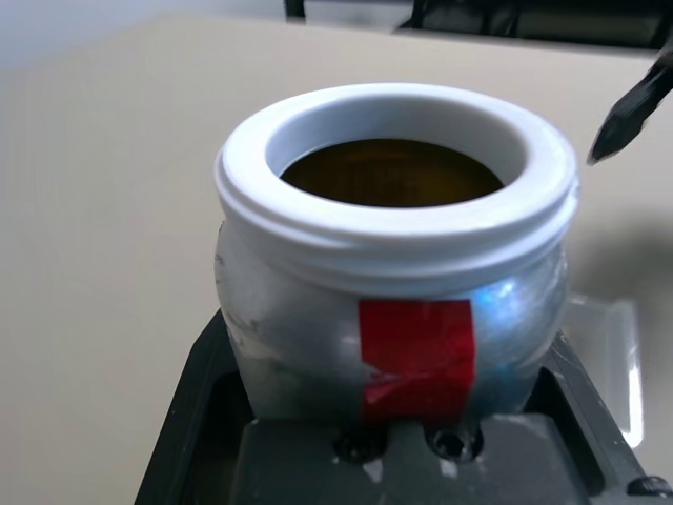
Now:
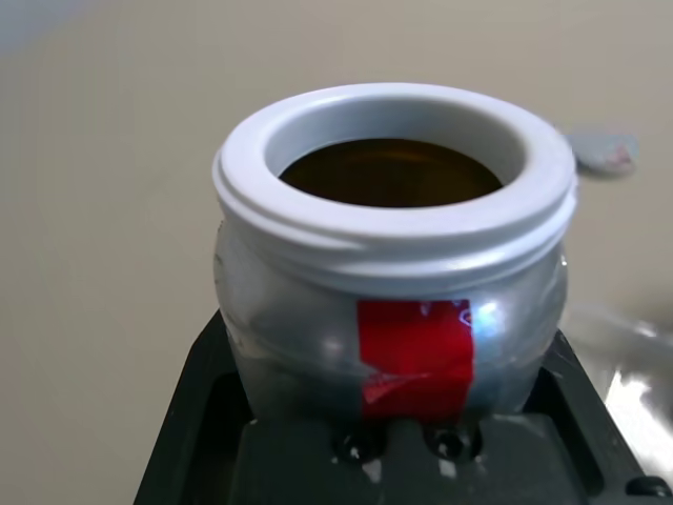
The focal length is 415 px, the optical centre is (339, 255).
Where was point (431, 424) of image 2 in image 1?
on the gripper
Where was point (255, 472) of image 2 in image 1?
on the gripper
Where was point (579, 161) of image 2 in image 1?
hidden
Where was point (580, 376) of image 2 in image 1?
on the gripper
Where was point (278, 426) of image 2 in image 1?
on the gripper
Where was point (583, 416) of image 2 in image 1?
on the gripper
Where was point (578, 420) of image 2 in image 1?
on the gripper
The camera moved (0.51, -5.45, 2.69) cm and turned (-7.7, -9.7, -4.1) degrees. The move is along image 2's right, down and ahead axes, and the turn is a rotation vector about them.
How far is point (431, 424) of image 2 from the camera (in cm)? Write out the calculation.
Same point in image 1: it moves with the camera, so can't triangulate
Estimated depth: about 6.5 cm
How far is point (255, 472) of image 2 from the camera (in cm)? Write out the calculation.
Same point in image 1: it moves with the camera, so can't triangulate
Estimated depth: about 5.6 cm
